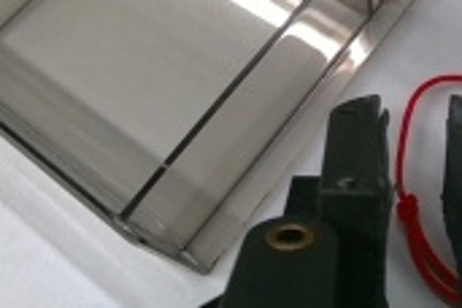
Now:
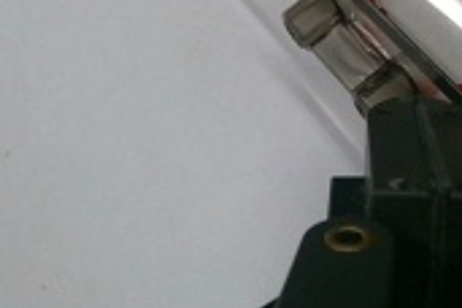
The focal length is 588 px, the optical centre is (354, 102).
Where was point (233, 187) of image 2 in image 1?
out of view
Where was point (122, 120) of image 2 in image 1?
out of view
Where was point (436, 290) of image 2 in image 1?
moved
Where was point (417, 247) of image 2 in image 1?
on the gripper
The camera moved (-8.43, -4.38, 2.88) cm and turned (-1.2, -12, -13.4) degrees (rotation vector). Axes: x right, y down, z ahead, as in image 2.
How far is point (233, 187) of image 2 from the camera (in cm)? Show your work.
Same point in image 1: out of view, so can't triangulate
Depth ~ 12.9 cm
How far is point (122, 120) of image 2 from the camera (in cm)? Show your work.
Same point in image 1: out of view, so can't triangulate
Depth ~ 14.1 cm
